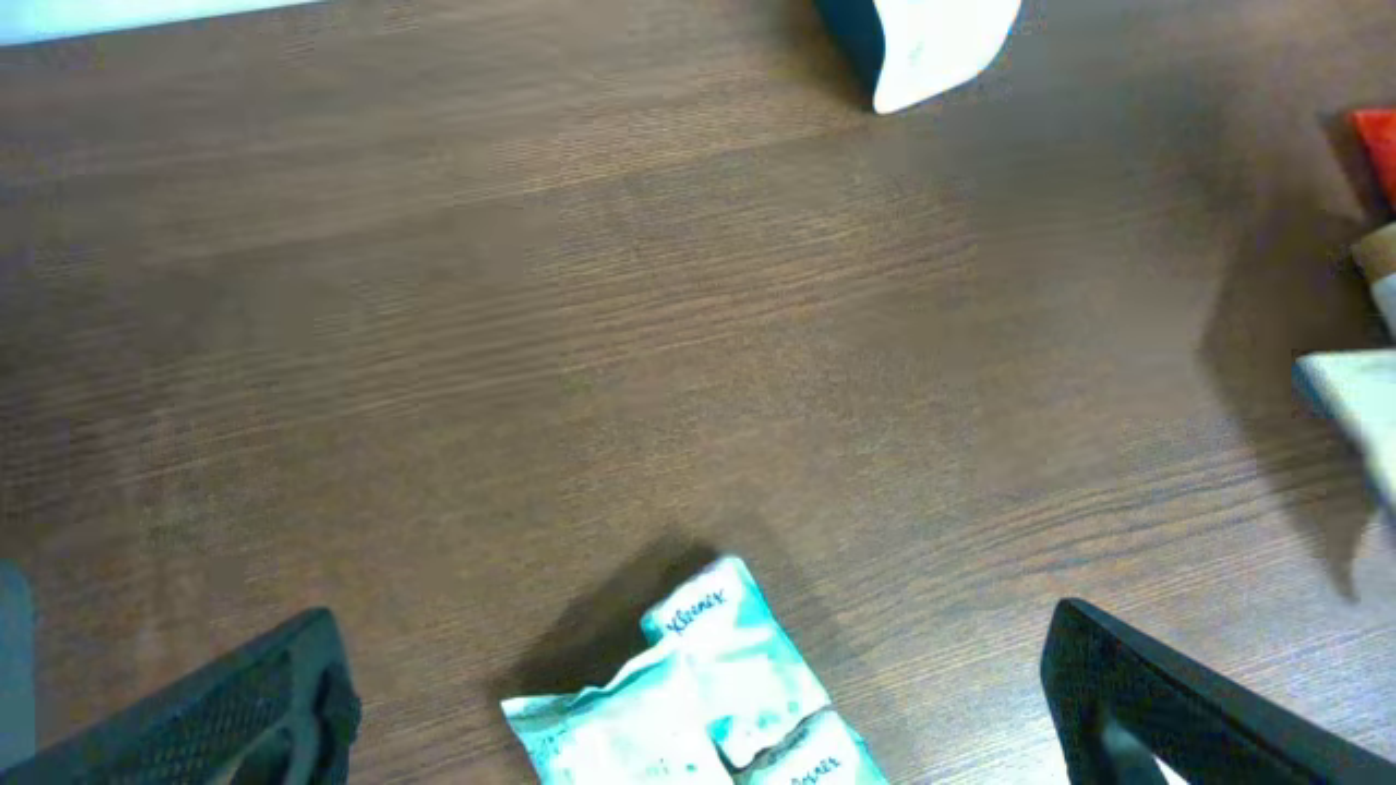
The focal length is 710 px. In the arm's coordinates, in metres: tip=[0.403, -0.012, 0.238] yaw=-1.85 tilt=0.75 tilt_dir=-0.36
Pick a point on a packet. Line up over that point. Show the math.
Packet: at (757, 685)
Going straight down, the gripper lands at: (658, 621)
Gap right in the image ≈ 0.043 m
Gap up in the image ≈ -0.026 m
Image right, in the arm's axes = (cos(yaw), sin(yaw)) = (cos(-1.85), sin(-1.85)) = (-0.276, -0.961)
Image up, in the arm's axes = (-sin(yaw), cos(yaw)) = (0.961, -0.276)
Move = gap right × image right + gap up × image up = 0.043 × (-0.276, -0.961) + (-0.026) × (0.961, -0.276) = (-0.037, -0.034) m
New position = tip + move = (0.403, -0.012) + (-0.037, -0.034) = (0.366, -0.046) m
Length of the move = √((-0.037)² + (-0.034)²) = 0.050 m
Already lined up (within 0.02 m)? 0.050 ≥ 0.02, so no
